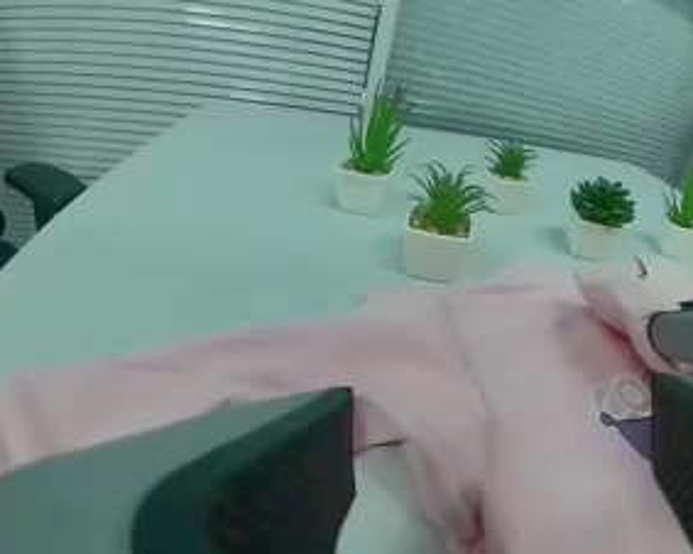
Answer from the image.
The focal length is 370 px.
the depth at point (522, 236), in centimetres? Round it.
I'd estimate 37 centimetres.

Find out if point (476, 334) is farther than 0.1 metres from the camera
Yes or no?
Yes.

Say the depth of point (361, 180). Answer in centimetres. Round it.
That's 35 centimetres.

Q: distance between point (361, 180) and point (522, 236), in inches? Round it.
Straight line: 7 inches.

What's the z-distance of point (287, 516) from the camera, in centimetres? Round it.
Maybe 7 centimetres.

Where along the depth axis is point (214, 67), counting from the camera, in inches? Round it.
Roughly 28 inches.

